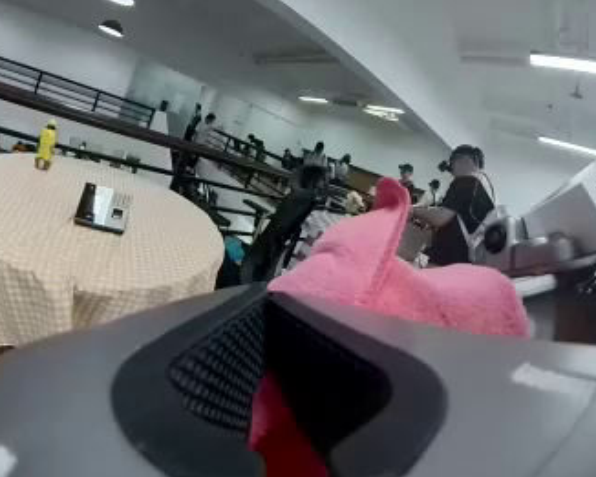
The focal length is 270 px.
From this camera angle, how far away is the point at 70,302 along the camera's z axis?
22.22 inches

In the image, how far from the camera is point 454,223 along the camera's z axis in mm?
1568

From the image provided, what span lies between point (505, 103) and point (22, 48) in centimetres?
1144.9

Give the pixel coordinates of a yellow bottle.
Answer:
[50,143]

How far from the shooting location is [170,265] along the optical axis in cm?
84.6

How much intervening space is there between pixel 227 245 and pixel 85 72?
7209 mm

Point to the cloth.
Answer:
[295,466]

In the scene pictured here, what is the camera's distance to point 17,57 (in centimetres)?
364.9

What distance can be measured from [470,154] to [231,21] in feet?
20.312

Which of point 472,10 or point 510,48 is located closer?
point 472,10

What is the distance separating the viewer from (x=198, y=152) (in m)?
1.839

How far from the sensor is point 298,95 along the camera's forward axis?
26.399ft

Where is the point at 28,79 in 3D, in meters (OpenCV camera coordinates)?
(-6.670, -3.402, 4.106)

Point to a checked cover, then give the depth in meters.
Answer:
(57, 258), 0.601 meters

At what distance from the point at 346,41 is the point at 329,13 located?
12.73 inches

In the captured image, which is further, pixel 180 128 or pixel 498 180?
pixel 180 128

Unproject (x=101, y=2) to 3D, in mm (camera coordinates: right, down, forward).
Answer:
(-4522, -5086, 3752)

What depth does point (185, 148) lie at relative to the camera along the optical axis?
176.7cm

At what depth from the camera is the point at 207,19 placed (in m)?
5.001

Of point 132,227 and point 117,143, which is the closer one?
point 132,227
